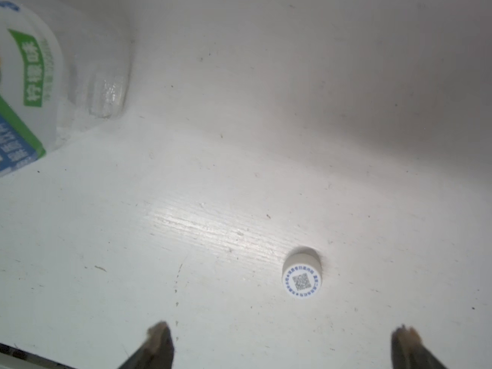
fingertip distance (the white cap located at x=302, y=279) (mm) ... 94
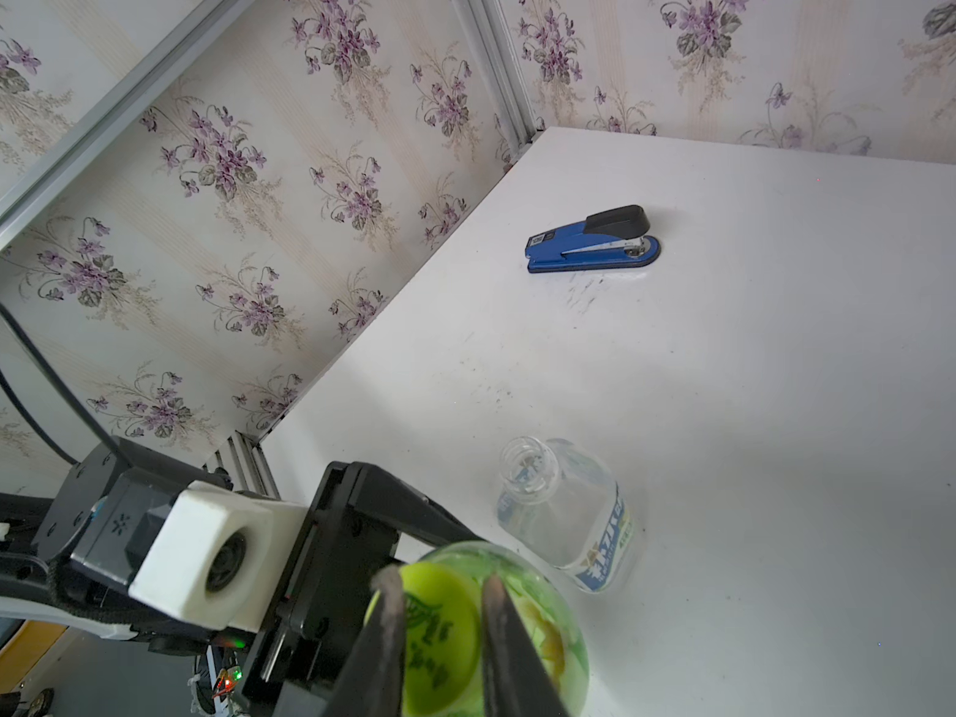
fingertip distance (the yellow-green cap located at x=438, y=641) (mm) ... 8
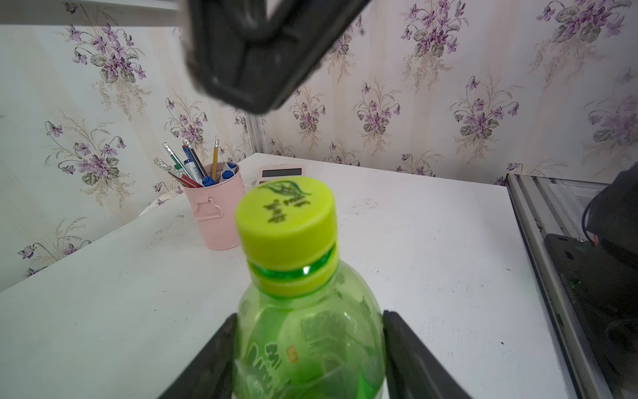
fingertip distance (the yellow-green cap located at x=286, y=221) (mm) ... 55
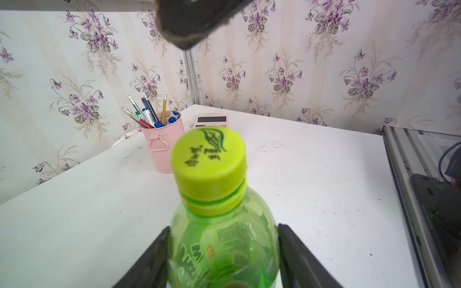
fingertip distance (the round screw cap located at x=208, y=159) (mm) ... 55
